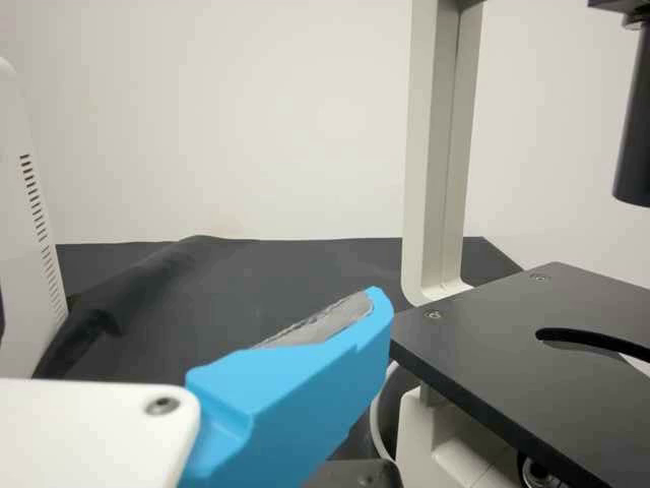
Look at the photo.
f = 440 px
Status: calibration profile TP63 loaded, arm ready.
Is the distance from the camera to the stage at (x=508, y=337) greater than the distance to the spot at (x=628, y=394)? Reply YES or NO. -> YES
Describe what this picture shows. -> A blue gripper finger attached to a white robot part is in front of a microscope-like instrument with a flat black platform, with dark fabric and a plain pale wall behind.
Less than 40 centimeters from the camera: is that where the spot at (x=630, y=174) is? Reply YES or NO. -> YES
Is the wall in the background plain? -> Yes, the wall is plain.
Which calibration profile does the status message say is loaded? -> TP63
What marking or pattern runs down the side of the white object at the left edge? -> A row of short dark slots
